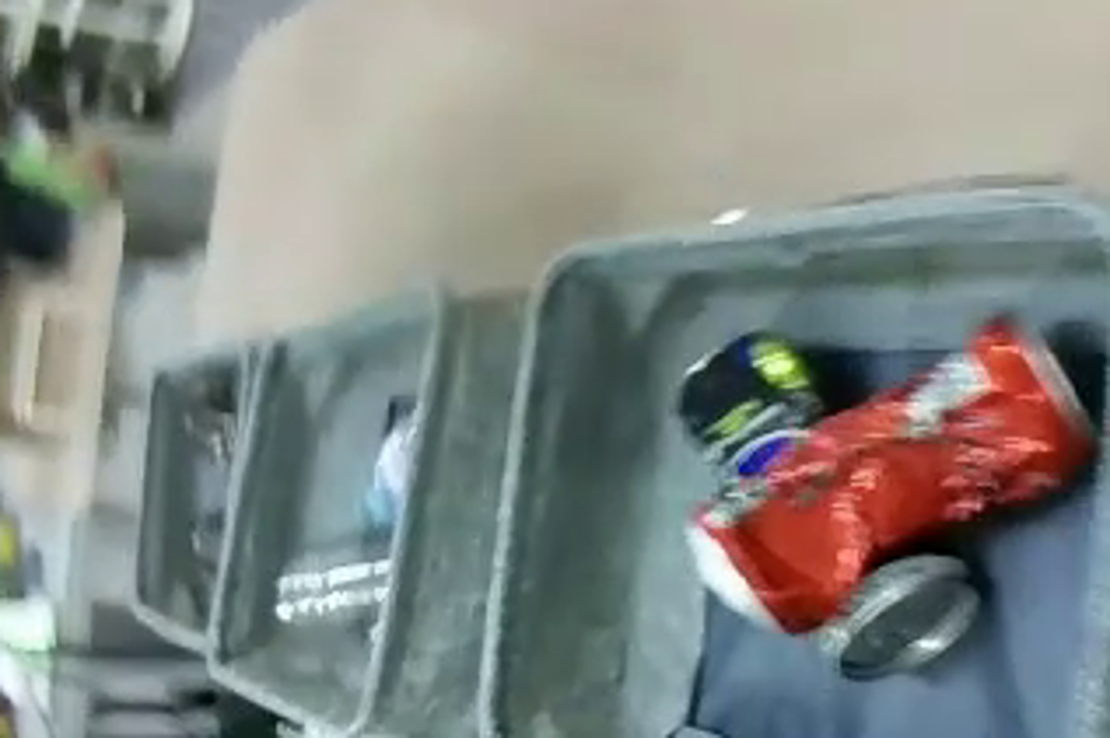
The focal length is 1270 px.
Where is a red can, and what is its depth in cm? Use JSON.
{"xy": [982, 431], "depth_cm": 38.1}
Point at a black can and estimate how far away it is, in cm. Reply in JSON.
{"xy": [747, 396], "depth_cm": 46.4}
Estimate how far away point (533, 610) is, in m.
0.529
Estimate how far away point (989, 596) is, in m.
0.421
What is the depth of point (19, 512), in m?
2.871
